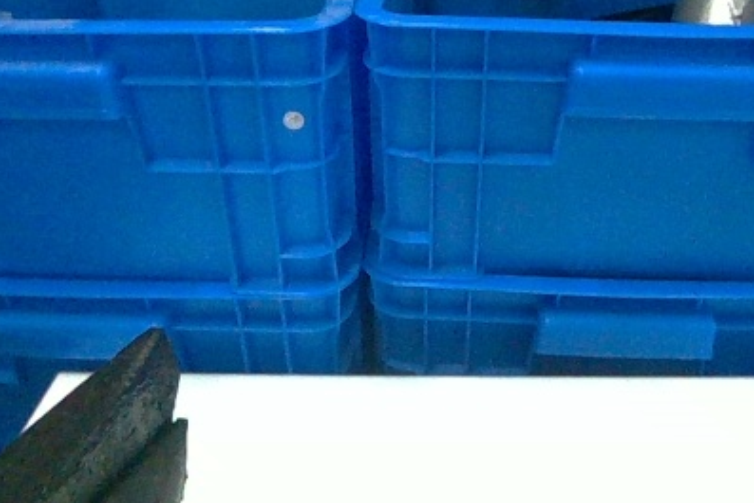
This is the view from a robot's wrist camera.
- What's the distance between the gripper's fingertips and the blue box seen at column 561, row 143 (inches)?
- About 12.2 inches straight-line.
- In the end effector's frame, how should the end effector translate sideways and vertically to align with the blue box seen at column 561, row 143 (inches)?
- The gripper should go 2.4 inches right and 4.5 inches down.
